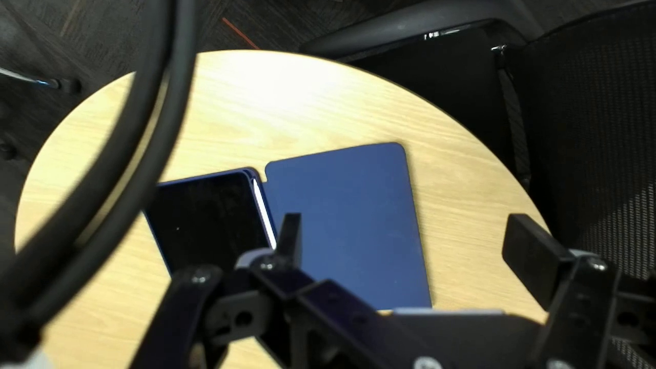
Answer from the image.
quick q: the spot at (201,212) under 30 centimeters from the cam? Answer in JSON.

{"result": false}

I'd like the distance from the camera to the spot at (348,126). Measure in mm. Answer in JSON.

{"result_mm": 475}

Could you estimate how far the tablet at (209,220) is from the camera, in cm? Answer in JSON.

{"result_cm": 54.8}

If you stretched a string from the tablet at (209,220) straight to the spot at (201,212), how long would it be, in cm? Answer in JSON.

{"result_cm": 1.7}

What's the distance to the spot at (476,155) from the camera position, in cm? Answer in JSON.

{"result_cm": 46.4}

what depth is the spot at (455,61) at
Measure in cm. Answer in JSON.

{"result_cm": 70.8}

